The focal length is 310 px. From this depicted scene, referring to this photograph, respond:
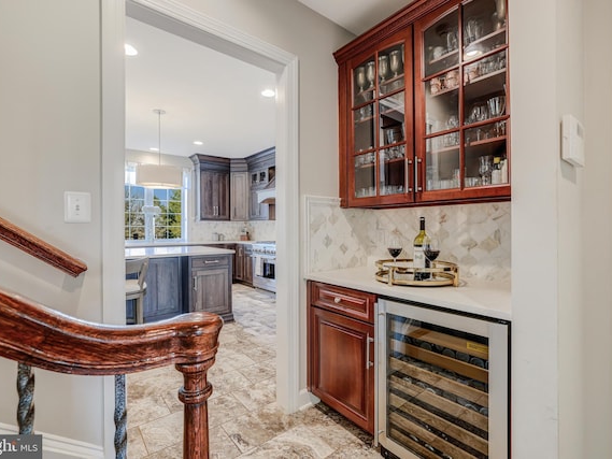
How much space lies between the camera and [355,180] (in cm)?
229

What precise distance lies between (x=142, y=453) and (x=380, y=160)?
2241 millimetres

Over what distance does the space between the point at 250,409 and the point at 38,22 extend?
7.66ft

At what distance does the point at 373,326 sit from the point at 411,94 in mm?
1396

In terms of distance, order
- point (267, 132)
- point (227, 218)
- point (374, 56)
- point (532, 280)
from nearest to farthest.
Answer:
point (532, 280)
point (374, 56)
point (267, 132)
point (227, 218)

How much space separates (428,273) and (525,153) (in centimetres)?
79

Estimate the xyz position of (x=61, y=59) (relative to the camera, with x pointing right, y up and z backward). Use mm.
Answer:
(-1005, 701, -1294)

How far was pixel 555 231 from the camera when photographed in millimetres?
1020

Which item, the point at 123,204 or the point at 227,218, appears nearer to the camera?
the point at 123,204

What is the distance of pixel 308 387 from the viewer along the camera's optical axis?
2.14 m

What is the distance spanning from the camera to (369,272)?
2.24m

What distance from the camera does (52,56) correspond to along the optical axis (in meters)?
1.28

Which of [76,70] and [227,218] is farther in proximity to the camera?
[227,218]

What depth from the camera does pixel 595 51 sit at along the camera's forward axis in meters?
1.25

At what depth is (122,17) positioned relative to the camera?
4.60 feet

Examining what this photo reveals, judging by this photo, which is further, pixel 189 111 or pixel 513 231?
pixel 189 111

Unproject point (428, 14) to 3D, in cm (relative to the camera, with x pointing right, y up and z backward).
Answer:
(71, 124, -177)

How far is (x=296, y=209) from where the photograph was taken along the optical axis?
2.09 metres

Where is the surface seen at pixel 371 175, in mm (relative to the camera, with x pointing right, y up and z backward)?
(469, 382, -2186)

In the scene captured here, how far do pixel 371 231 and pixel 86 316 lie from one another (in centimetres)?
195

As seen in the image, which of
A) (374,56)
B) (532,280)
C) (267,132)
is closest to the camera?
(532,280)

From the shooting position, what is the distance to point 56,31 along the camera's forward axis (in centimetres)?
129

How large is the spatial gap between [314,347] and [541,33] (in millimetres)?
1965
